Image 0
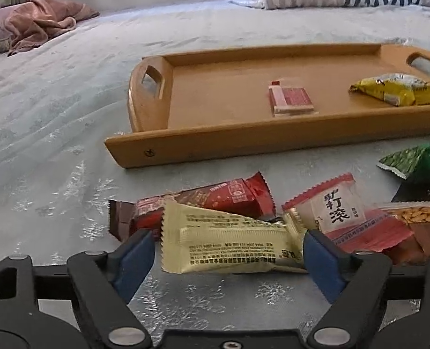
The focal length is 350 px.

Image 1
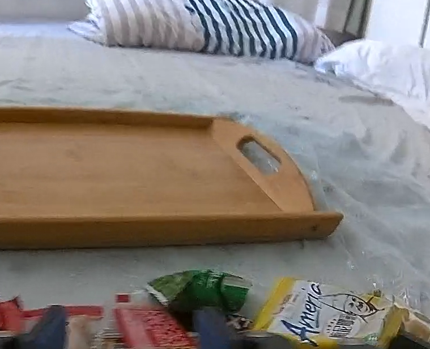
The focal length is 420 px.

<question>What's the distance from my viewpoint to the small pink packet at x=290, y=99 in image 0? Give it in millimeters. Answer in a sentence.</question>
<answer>In camera coordinates, the small pink packet at x=290, y=99 in image 0 has a depth of 310 mm.</answer>
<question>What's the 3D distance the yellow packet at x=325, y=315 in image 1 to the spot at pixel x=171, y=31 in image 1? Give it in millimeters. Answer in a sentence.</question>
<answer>The distance separating the yellow packet at x=325, y=315 in image 1 and the spot at pixel x=171, y=31 in image 1 is roughly 1144 mm.</answer>
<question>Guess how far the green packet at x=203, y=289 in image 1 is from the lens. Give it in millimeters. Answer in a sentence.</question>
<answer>The distance between the lens and the green packet at x=203, y=289 in image 1 is 238 mm.</answer>
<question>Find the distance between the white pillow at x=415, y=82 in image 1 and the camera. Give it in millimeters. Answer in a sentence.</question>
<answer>In camera coordinates, the white pillow at x=415, y=82 in image 1 has a depth of 1221 mm.</answer>
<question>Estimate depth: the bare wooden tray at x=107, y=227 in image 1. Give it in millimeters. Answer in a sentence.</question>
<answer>The camera sees the bare wooden tray at x=107, y=227 in image 1 at a depth of 286 mm.</answer>
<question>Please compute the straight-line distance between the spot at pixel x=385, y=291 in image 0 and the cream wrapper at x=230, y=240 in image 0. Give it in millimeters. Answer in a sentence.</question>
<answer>The distance of the spot at pixel x=385, y=291 in image 0 from the cream wrapper at x=230, y=240 in image 0 is about 81 mm.</answer>
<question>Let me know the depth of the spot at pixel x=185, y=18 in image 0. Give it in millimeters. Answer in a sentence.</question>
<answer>The camera is separated from the spot at pixel x=185, y=18 in image 0 by 980 mm.</answer>
